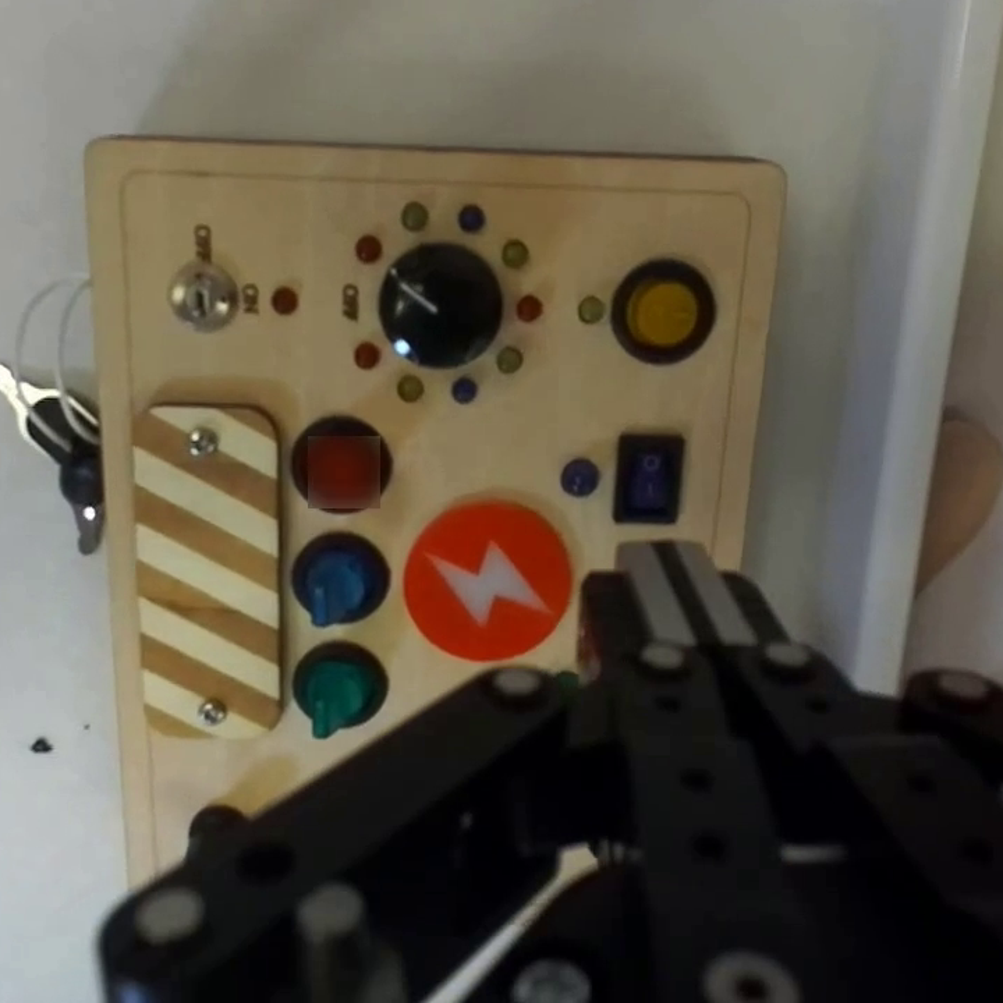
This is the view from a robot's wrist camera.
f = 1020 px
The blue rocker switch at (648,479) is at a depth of 23.6 cm.
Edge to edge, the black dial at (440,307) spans 2.6 cm.
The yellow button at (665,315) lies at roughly 22.5 cm from the camera.
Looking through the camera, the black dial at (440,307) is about 21.5 cm away.
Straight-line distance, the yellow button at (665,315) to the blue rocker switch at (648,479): 3.8 cm.
